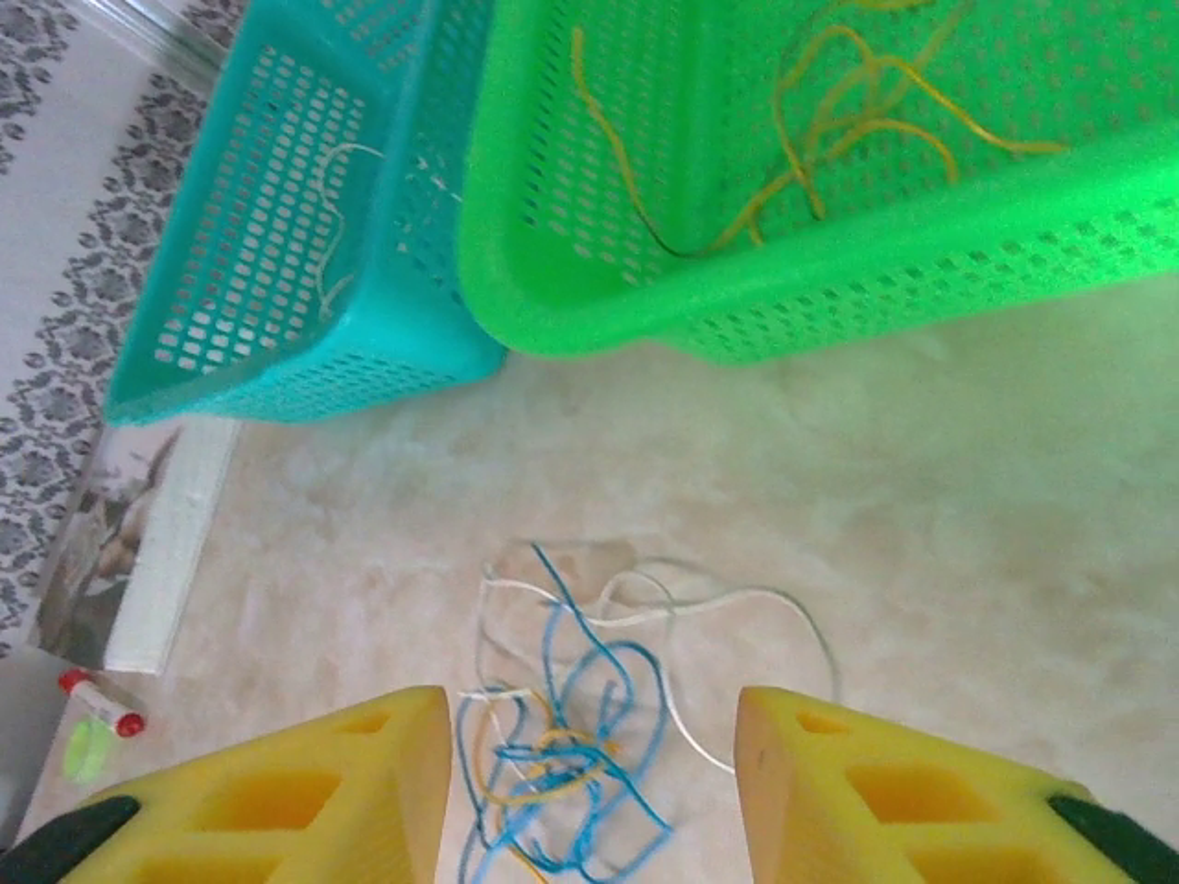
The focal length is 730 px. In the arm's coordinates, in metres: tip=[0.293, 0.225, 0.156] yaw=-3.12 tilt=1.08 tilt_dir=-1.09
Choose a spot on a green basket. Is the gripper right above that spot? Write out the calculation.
Green basket: pixel (566, 277)
Spot straight below the gripper: (929, 764)
Gap right in the image ≈ -0.069 m
Gap up in the image ≈ 0.156 m
Image right, in the arm's axes = (cos(yaw), sin(yaw)) = (cos(-3.12), sin(-3.12)) = (-1.000, -0.022)
Image up, in the arm's axes = (-sin(yaw), cos(yaw)) = (0.022, -1.000)
Move = gap right × image right + gap up × image up = -0.069 × (-1.000, -0.022) + 0.156 × (0.022, -1.000) = (0.072, -0.154) m
New position = tip + move = (0.293, 0.225) + (0.072, -0.154) = (0.365, 0.071) m
Distance to move = √(0.072² + (-0.154)²) = 0.170 m
Lined up (within 0.02 m)? 0.170 ≥ 0.02, so no
